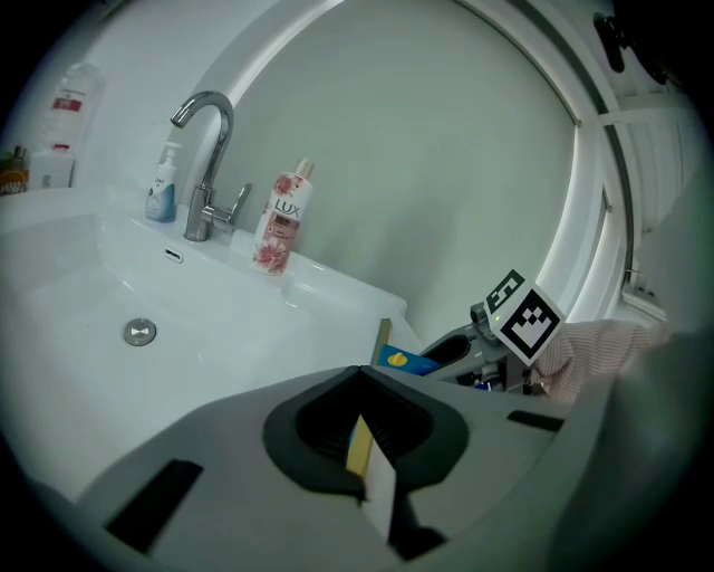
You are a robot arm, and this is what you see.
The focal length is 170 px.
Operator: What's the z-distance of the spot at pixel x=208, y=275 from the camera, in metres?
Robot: 0.243
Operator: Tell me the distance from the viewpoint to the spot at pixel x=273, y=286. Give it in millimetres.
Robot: 277
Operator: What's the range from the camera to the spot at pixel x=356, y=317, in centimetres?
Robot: 36.6
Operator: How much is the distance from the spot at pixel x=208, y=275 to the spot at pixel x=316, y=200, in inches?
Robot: 13.3
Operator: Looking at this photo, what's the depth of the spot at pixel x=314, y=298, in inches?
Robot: 13.8
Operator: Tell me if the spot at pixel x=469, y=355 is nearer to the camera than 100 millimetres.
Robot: no
